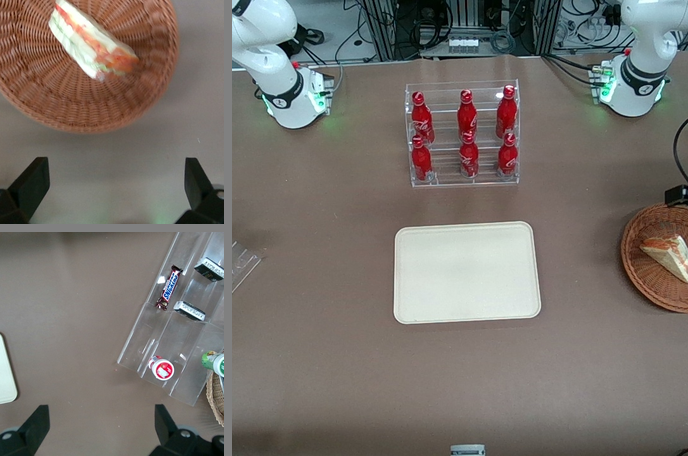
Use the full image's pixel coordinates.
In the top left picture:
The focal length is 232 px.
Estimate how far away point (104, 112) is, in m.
0.404
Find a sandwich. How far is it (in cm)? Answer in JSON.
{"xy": [90, 42], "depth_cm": 29.4}
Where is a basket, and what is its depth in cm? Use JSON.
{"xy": [20, 77], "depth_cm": 38.6}
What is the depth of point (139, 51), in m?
0.383
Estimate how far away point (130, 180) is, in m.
0.502
